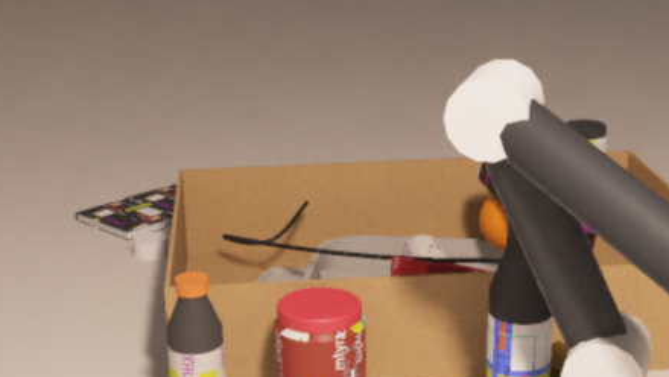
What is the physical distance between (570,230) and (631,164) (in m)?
0.644

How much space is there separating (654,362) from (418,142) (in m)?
0.904

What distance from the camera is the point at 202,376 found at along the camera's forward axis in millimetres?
1085

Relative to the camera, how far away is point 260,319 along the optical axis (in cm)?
118.4

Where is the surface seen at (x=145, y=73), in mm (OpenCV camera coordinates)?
(-419, -254, 2642)

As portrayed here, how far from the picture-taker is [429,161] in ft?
5.136

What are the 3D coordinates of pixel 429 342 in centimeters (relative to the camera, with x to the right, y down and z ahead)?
(9.7, 15.8, 120.8)

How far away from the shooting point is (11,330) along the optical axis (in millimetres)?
1363

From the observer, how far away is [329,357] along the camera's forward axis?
1.093 metres

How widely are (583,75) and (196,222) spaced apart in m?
1.252

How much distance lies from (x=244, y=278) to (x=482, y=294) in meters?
0.396

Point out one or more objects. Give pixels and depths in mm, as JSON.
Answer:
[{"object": "book", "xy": [133, 213], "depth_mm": 1710}, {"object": "bottle", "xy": [517, 347], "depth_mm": 1090}, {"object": "jar", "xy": [320, 361], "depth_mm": 1093}]

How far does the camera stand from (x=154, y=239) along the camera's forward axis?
1.574m

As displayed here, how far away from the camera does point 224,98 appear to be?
241.5 centimetres

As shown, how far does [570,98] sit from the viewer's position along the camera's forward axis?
2364mm
